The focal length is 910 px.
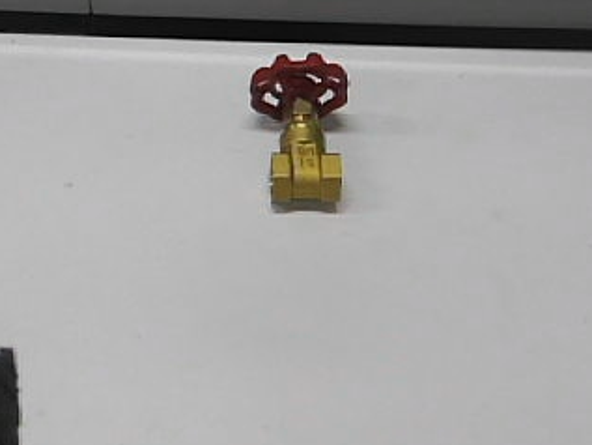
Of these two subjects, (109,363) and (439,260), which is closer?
(109,363)

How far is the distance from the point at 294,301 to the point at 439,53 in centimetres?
20.6

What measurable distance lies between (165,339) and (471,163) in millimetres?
191

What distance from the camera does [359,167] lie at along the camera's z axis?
1.555 feet

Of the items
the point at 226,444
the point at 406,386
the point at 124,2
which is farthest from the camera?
the point at 124,2

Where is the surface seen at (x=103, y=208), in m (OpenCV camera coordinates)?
(-0.092, -0.007, 0.442)

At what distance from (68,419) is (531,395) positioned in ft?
0.626

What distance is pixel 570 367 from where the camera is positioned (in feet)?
1.310

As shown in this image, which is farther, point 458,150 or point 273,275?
point 458,150

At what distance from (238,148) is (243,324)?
4.38 inches

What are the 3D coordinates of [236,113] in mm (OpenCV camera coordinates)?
(-32, -59, 494)

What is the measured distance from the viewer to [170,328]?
0.398 metres

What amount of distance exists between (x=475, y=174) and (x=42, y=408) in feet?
0.799

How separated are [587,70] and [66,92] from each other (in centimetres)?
30.2

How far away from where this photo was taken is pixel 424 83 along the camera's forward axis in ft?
1.717

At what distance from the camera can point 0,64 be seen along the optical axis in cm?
50.5

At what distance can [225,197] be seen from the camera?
45.2cm

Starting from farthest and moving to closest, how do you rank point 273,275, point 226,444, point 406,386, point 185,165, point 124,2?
1. point 124,2
2. point 185,165
3. point 273,275
4. point 406,386
5. point 226,444

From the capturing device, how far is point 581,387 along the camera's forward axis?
393mm

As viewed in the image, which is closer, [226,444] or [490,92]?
[226,444]

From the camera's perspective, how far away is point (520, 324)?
1.356ft

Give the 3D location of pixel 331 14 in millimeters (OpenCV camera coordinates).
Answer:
(21, -122, 533)

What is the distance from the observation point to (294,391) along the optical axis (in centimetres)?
38.1
